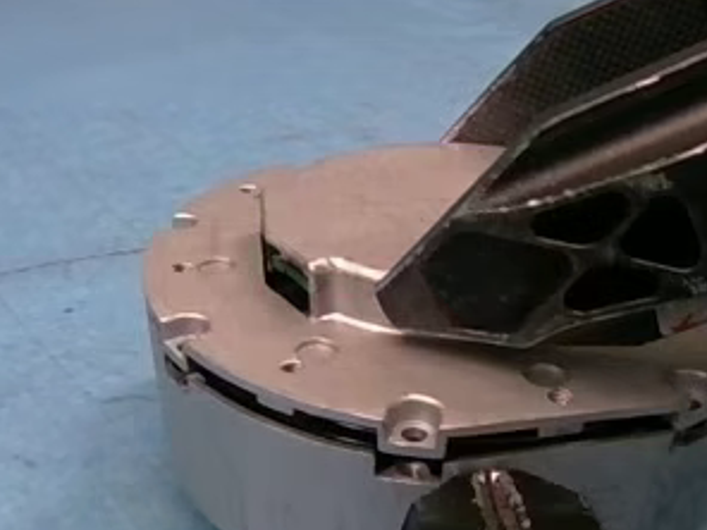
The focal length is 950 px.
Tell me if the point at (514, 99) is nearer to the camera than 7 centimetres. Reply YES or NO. NO
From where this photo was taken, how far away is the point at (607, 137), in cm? 9.6 centimetres, roughly.
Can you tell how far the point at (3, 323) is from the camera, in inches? It's 7.5 inches away.
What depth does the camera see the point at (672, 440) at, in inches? About 4.1 inches.
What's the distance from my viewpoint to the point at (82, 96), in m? The point at (82, 96) sits about 0.304 metres away.
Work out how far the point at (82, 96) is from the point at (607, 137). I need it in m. About 0.239 metres, straight-line.
